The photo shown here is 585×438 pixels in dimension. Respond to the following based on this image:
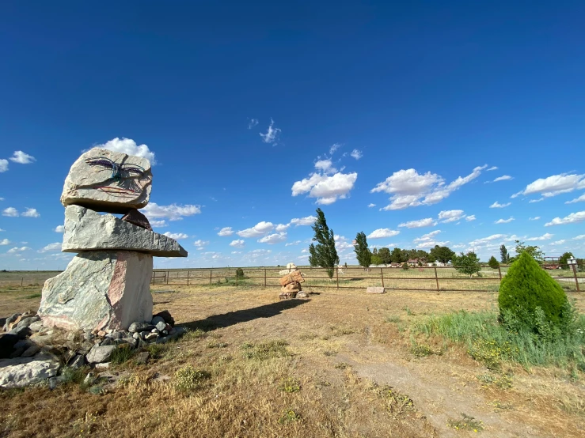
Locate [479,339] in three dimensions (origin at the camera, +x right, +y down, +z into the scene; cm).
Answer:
(387, 250, 568)

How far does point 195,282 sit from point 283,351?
28.8 metres

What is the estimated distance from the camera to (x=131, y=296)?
22.3ft

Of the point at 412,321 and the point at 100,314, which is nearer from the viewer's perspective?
the point at 100,314

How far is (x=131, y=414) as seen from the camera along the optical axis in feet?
11.2

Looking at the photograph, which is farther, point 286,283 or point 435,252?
point 435,252

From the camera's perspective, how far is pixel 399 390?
13.6 feet

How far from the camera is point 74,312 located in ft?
20.6

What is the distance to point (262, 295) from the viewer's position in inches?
665

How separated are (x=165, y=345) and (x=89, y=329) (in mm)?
1676

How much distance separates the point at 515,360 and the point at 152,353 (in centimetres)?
696

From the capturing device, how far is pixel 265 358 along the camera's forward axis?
5.46 m

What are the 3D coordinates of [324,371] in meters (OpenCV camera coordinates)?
(0.56, 2.71, 4.85)

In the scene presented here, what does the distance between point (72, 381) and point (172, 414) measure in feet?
7.31

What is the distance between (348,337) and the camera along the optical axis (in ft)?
23.8

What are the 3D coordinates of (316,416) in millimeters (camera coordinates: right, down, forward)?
(296, 2462, 3420)

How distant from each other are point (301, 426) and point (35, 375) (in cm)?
428

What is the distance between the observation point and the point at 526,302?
5.79 metres

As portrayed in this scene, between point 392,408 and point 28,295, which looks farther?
point 28,295

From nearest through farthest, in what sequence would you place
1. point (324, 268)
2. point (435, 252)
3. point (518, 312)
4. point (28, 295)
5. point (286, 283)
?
point (518, 312)
point (286, 283)
point (28, 295)
point (324, 268)
point (435, 252)

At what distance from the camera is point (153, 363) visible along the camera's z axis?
17.4 ft

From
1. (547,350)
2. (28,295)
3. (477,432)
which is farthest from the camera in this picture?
(28,295)

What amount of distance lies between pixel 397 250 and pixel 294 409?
8080 centimetres
